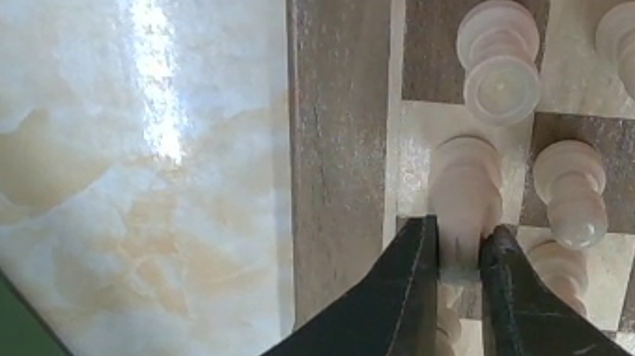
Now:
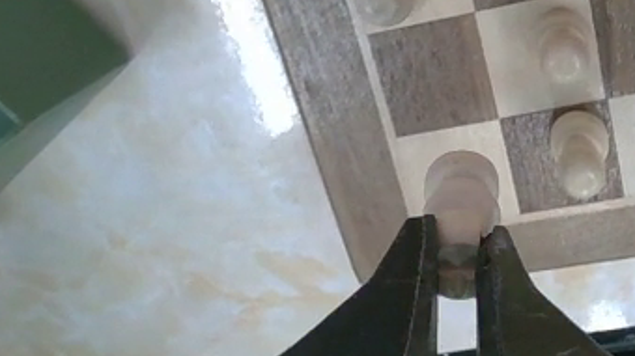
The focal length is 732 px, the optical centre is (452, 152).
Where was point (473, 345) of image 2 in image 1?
on the gripper
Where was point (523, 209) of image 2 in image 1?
out of view
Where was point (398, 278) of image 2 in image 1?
on the gripper
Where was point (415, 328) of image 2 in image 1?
on the gripper
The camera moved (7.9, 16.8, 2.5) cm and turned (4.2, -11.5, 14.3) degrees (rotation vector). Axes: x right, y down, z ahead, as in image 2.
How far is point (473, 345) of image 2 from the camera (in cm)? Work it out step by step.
Same point in image 1: it moves with the camera, so can't triangulate
Depth ≈ 8.6 cm
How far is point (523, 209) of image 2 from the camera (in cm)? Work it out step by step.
Same point in image 1: out of view, so can't triangulate
Depth ≈ 21.4 cm
